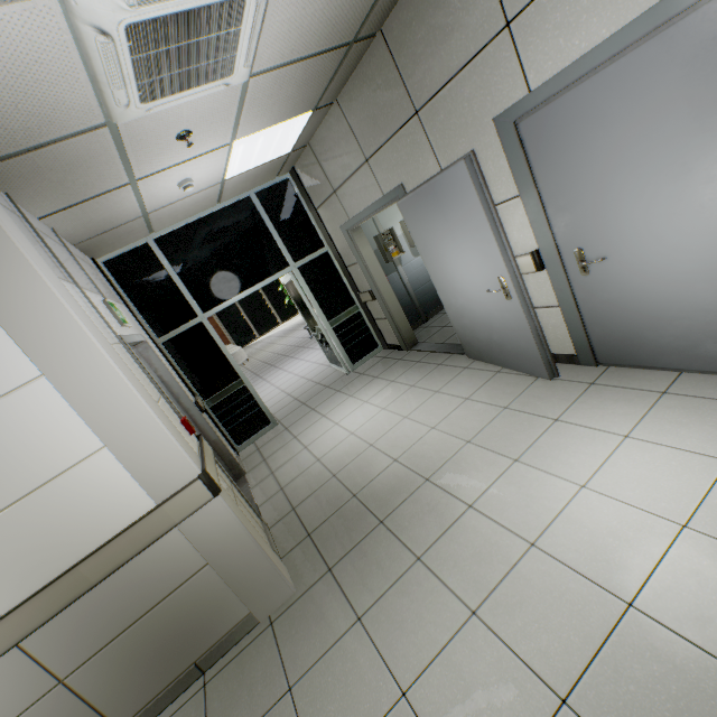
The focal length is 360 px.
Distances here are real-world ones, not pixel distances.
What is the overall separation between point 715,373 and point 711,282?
27.2 inches

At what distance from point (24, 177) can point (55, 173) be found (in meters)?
0.19

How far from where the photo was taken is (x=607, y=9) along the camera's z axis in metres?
1.88

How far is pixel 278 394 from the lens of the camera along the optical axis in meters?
7.35

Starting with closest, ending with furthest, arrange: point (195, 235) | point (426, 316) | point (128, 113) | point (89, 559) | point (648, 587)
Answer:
point (648, 587)
point (89, 559)
point (128, 113)
point (195, 235)
point (426, 316)

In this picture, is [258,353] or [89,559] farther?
[258,353]

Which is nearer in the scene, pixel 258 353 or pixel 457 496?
pixel 457 496

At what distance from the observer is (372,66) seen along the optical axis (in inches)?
129

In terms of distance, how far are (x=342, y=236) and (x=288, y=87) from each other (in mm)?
2472

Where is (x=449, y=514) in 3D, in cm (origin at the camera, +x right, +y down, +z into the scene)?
(64, 110, 252)

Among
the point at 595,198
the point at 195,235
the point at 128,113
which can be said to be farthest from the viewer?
the point at 195,235

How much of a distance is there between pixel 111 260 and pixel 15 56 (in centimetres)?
365

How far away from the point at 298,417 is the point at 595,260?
14.4 feet

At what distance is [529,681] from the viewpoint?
5.02 ft

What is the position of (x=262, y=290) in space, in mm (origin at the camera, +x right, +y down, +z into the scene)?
(-4943, -3498, 18500)

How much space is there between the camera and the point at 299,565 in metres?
2.81

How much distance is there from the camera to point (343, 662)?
1.99m

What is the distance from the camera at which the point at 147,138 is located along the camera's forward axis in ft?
8.80

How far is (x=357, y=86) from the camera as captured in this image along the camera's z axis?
140 inches

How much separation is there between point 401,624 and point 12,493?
2.22 metres

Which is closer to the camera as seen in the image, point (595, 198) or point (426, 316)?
point (595, 198)

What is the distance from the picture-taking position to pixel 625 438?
235 cm

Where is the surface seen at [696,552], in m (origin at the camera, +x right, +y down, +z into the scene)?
(1.54, 0.89, 1.64)
